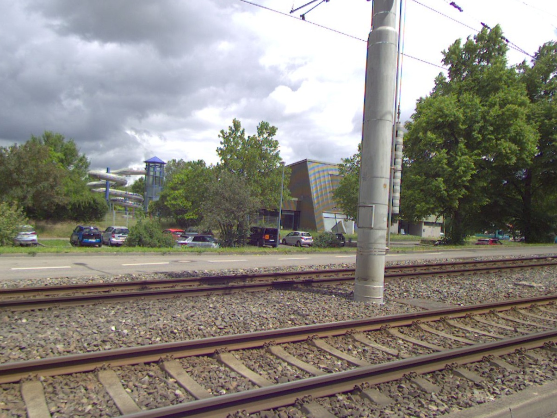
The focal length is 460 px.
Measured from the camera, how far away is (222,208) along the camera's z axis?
27008 millimetres

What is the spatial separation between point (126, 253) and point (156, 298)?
9.59 meters

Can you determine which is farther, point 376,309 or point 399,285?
point 399,285

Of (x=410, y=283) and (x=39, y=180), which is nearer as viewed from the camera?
(x=410, y=283)

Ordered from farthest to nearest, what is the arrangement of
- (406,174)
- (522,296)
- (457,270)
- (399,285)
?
1. (406,174)
2. (457,270)
3. (399,285)
4. (522,296)

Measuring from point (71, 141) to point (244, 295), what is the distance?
254 ft

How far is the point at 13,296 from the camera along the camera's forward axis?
6.16 m

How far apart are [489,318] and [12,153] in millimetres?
39450

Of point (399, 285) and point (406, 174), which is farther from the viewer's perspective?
point (406, 174)

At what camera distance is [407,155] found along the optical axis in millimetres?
29324

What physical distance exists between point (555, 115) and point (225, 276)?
29281 mm

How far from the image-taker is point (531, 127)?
31.2 metres

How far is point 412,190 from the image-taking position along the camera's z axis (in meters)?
27.5

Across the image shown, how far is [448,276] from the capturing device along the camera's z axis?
11.1m

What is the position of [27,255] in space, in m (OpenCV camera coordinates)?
(-8.17, 1.46, 14.32)

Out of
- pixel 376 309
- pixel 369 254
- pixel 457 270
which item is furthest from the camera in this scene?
pixel 457 270

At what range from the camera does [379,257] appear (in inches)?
323

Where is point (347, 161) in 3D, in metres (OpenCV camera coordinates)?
(7.68, -5.12, 51.88)

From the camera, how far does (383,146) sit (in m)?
8.20

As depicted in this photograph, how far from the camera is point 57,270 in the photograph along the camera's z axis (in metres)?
10.6

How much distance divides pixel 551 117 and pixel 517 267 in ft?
72.0

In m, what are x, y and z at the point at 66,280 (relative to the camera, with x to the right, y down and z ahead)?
(-4.02, 1.31, 8.36)

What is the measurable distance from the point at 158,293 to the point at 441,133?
2339 centimetres
